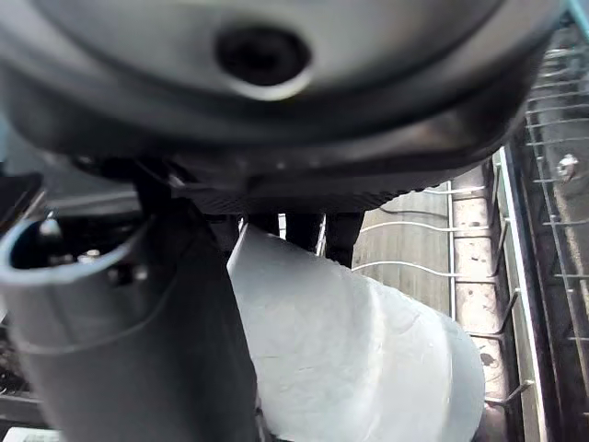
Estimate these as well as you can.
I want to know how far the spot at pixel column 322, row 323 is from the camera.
About 10.3 centimeters
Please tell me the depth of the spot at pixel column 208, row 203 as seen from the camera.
About 7.3 centimeters
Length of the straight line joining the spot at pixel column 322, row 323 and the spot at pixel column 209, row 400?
About 5.2 centimeters
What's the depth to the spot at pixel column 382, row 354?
About 10.4 centimeters
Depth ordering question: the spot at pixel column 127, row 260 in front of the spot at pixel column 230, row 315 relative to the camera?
Yes
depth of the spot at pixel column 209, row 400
About 6.0 centimeters
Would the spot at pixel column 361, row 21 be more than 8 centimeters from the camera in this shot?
No
